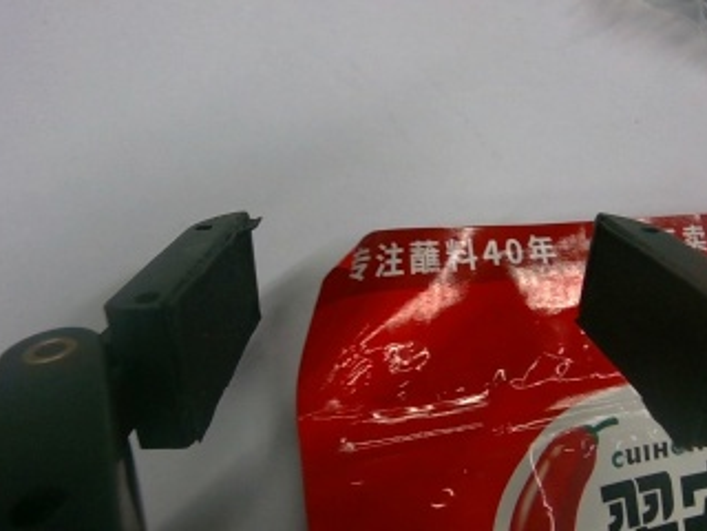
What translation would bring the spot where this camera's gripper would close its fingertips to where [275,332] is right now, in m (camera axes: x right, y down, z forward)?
(-0.031, 0.020, 0.003)

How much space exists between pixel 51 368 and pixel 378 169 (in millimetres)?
90

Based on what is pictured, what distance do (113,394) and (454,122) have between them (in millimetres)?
115

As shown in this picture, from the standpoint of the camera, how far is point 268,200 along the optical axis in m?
0.123

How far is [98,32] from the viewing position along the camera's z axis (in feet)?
0.445

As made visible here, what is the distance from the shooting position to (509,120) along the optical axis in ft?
0.477

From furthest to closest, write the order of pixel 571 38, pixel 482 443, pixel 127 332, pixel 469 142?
pixel 571 38 > pixel 469 142 > pixel 482 443 > pixel 127 332

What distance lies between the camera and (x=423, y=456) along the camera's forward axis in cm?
9.7

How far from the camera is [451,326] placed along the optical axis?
10.4cm

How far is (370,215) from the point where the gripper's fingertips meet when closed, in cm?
2.2

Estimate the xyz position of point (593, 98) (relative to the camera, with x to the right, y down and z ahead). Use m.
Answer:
(0.081, -0.056, 0.155)

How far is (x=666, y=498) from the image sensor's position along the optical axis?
0.103 meters

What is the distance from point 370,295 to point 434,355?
0.019 meters

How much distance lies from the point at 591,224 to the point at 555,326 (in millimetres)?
29

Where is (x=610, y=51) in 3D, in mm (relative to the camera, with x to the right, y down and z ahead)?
(93, -77, 165)

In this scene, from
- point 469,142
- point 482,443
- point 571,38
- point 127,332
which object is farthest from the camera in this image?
point 571,38

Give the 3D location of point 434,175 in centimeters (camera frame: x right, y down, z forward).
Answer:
(2.3, -2.5, 13.3)

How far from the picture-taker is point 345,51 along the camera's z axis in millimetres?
146

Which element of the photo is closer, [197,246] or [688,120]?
[197,246]

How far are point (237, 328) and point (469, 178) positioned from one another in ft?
0.257

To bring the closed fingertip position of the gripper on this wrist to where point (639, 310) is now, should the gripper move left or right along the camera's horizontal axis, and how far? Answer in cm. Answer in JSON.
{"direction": "right", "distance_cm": 3.6}

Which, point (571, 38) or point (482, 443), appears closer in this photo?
point (482, 443)

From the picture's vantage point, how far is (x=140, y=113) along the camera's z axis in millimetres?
128

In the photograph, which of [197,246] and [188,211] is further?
[188,211]

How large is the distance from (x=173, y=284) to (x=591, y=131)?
13.6 centimetres

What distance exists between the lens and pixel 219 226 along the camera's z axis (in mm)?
95

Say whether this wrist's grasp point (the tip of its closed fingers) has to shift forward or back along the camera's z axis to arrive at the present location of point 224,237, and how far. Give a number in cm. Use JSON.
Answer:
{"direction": "back", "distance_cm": 1.7}
